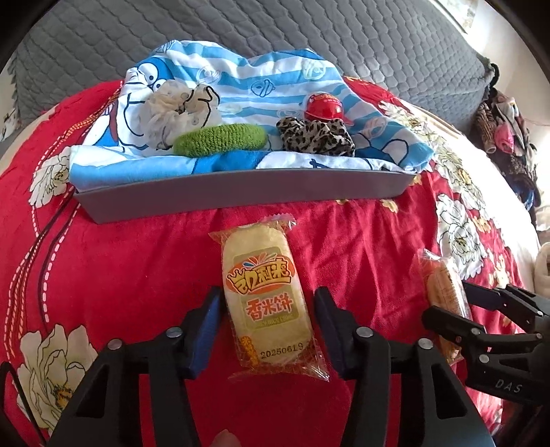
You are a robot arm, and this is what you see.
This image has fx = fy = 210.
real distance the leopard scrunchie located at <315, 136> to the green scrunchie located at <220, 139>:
7.2 centimeters
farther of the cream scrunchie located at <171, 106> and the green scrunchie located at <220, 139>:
the cream scrunchie
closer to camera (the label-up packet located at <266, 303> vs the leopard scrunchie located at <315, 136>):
the label-up packet
